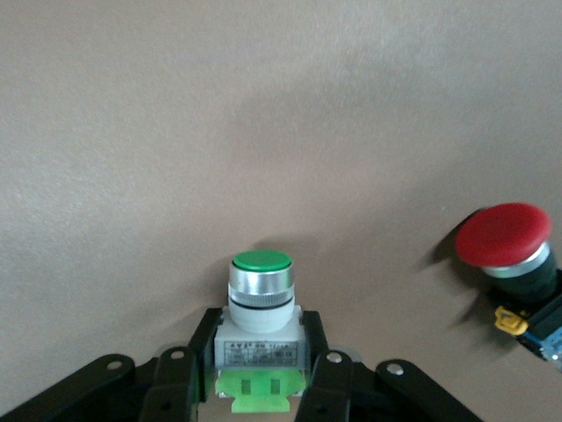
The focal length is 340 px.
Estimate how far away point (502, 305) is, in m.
0.164
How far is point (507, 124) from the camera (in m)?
0.163
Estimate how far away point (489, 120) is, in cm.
16.2
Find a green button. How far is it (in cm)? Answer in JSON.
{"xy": [260, 261], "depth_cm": 14.3}
